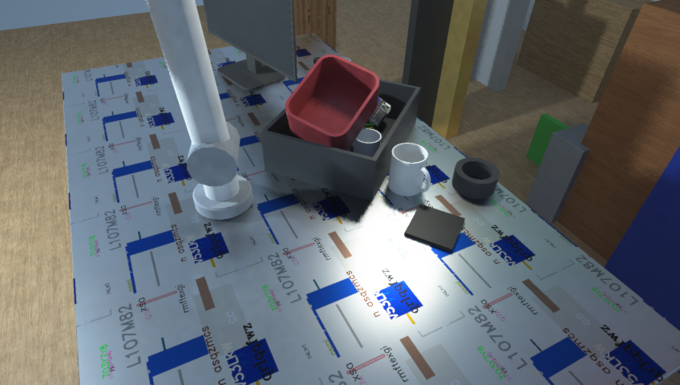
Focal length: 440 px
[request] Which is closer: the monitor at (x=257, y=38), the bin at (x=333, y=102)? Use a full sentence.
[reply] Comparing the monitor at (x=257, y=38) and the bin at (x=333, y=102), the smaller distance from the camera belongs to the bin.
[request] How far does the mug at (x=408, y=173) lie from the point of view of this shot? Use a full sentence.
[reply] Looking through the camera, the mug at (x=408, y=173) is about 104 cm away.
[request] Distance from camera to the tile at (x=435, y=227): does it exceed 200 cm? True or false?
[reply] false
[request] Depth reading at point (x=385, y=82)? Tell me briefly.
[reply] The image puts point (x=385, y=82) at a depth of 130 cm.
[request] Depth ordering question: point (x=446, y=230) in front of point (x=398, y=112) relative to the camera? True or false?
[reply] true
[request] Camera-to-point (x=282, y=115) range? Tell me briefly.
[reply] Point (x=282, y=115) sits 114 cm from the camera.
[request] Estimate the camera's range to point (x=279, y=84). Use a full sentence.
[reply] Seen from the camera, point (x=279, y=84) lies at a depth of 153 cm.
